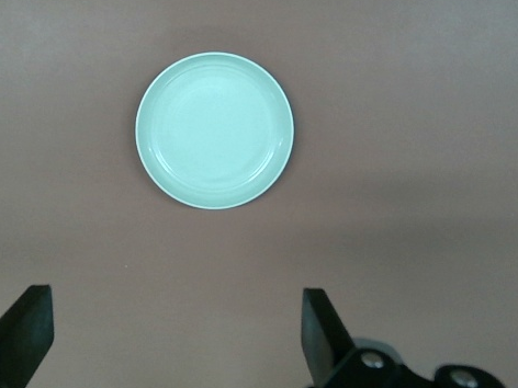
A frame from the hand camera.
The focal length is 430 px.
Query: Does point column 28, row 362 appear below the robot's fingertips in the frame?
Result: yes
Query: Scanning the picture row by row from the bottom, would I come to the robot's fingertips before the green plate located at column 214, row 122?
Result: yes
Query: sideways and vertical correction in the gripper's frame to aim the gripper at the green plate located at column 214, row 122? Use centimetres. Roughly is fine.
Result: 2 centimeters to the right, then 4 centimeters up
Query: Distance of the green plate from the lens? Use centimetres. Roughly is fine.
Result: about 55 centimeters
